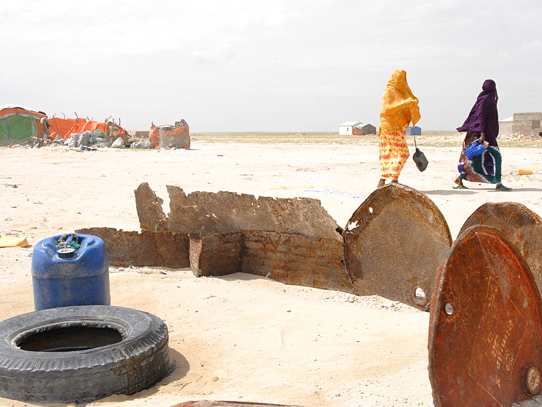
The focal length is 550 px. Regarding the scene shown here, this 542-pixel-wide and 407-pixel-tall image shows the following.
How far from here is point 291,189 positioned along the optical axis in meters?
11.0

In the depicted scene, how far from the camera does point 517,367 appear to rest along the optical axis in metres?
2.53

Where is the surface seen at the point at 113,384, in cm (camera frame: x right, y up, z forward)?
(-84, -97, 292)

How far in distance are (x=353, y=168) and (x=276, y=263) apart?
1087 centimetres

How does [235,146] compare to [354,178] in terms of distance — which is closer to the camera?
[354,178]

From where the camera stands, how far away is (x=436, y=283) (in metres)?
2.15

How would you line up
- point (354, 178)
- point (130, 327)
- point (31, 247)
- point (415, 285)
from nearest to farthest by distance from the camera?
1. point (130, 327)
2. point (415, 285)
3. point (31, 247)
4. point (354, 178)

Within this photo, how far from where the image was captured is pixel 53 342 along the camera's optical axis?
3.56 metres

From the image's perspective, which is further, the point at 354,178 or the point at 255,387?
the point at 354,178

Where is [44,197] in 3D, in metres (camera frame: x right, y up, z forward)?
(-4.00, 0.10, 9.61)

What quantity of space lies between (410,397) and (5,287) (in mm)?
3610

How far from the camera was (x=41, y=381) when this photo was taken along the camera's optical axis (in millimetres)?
2797

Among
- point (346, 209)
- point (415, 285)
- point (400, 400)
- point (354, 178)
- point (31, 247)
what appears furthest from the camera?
point (354, 178)

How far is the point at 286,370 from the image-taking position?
3.17 m

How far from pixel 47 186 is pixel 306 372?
9.57 meters

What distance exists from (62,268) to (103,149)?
2377 centimetres

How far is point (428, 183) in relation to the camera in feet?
39.1

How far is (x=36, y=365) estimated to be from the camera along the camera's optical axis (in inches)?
111

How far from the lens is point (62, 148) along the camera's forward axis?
26.5 meters

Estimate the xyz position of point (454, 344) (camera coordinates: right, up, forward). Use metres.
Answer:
(0.73, -0.56, 2.21)

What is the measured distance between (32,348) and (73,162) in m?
15.9

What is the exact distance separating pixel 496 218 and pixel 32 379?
2940 mm

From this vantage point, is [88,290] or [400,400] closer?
[400,400]
